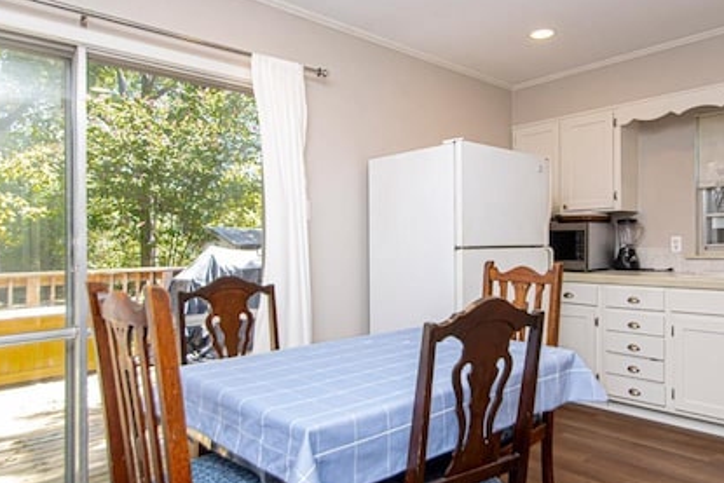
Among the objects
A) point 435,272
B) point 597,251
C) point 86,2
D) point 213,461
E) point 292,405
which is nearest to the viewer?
point 292,405

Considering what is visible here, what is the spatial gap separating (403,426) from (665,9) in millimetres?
2856

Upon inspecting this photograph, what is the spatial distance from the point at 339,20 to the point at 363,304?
66.8 inches

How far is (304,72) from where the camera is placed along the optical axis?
3116 mm

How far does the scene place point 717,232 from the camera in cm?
351

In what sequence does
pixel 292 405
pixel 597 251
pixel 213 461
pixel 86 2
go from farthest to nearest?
1. pixel 597 251
2. pixel 86 2
3. pixel 213 461
4. pixel 292 405

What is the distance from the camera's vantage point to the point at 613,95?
148 inches

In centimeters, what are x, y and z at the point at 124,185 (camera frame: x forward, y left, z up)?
(267, 108, 26)

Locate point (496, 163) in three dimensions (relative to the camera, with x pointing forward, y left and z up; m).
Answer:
(3.08, -0.78, 0.45)

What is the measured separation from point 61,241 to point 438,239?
176 centimetres

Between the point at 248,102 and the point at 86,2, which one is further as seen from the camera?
the point at 248,102

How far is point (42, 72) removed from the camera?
247 cm

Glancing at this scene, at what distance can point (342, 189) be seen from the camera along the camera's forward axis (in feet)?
10.9

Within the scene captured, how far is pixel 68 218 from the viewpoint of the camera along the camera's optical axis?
251cm

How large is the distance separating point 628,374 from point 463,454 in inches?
96.7

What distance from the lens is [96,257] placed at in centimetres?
258

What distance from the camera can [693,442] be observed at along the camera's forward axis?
2.90m

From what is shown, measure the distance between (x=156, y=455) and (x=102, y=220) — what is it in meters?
1.62

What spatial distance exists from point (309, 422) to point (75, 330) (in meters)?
1.63

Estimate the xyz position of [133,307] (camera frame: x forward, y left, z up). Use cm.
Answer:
(122, 47, -14)

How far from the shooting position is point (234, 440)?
1.44 metres

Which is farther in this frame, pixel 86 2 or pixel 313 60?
pixel 313 60
